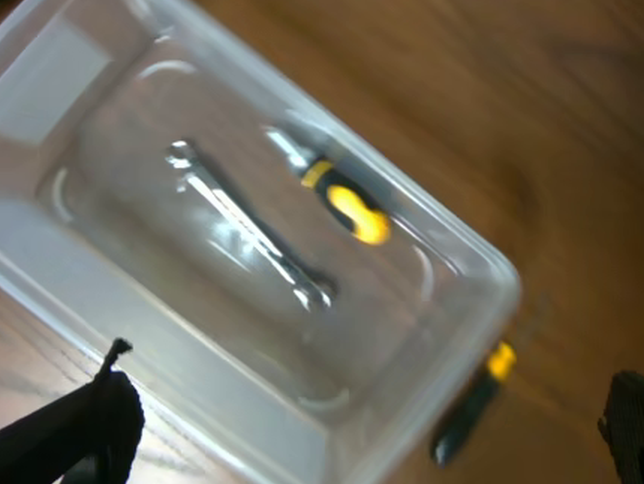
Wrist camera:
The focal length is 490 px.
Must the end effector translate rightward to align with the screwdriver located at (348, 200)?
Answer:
No.
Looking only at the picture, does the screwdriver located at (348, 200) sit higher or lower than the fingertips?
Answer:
Higher.
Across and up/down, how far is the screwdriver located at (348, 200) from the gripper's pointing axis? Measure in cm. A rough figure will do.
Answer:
2 cm left, 5 cm down.
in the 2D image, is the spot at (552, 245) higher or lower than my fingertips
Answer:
Higher.
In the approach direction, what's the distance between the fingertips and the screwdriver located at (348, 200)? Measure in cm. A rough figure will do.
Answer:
25 cm.
